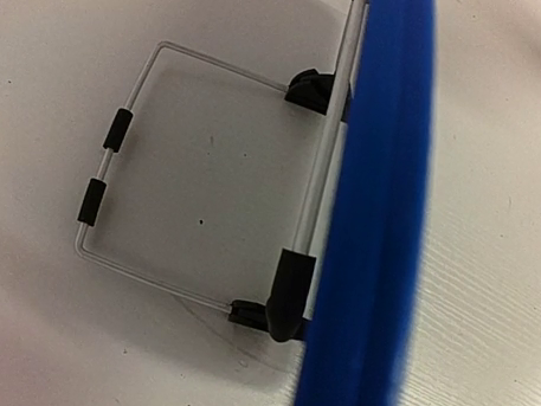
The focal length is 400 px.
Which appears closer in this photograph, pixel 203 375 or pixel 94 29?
pixel 203 375

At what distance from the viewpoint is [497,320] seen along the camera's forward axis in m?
0.27

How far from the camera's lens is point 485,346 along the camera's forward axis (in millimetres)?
257

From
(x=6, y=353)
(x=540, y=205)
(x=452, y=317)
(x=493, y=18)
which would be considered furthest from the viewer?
(x=493, y=18)

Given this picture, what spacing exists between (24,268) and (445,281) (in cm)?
28.3

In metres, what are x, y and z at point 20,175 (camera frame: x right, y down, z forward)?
(-0.165, -0.019, 0.232)

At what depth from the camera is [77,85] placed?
0.26 meters

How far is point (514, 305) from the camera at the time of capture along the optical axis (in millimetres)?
273

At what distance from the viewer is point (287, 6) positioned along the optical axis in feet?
1.05

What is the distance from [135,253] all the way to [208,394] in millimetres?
94

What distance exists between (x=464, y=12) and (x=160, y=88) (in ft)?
1.10

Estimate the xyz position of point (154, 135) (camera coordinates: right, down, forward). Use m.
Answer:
(-0.077, -0.045, 0.259)

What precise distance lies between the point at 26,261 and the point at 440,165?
0.30 meters

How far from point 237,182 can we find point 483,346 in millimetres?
215

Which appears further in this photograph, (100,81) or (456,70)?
(456,70)

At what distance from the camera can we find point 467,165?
0.31 meters

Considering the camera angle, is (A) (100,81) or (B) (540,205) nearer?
(A) (100,81)

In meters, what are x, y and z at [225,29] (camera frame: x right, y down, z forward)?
(-0.037, -0.138, 0.299)

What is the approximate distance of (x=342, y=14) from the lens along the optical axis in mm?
330

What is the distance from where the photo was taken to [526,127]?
13.40 inches

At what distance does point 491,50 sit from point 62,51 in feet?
1.35

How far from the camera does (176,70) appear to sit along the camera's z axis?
278 millimetres

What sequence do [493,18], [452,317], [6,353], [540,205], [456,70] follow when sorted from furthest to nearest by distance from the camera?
[493,18], [456,70], [540,205], [452,317], [6,353]
